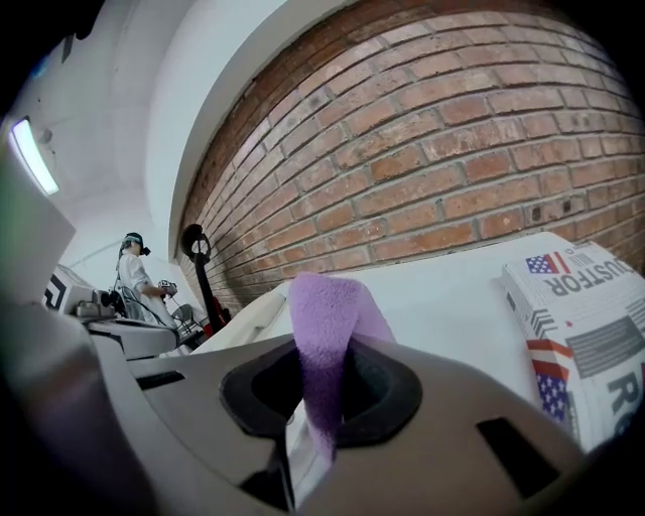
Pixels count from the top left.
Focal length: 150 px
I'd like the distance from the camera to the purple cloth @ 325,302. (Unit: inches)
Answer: about 3.0 in
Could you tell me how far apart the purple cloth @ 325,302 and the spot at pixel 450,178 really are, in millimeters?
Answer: about 342 mm
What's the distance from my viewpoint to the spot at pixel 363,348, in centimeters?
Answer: about 7.4 cm
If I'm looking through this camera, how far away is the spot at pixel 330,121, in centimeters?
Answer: about 29.1 cm
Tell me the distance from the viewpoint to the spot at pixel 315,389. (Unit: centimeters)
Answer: about 7.8 cm
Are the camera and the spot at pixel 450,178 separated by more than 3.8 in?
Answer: yes
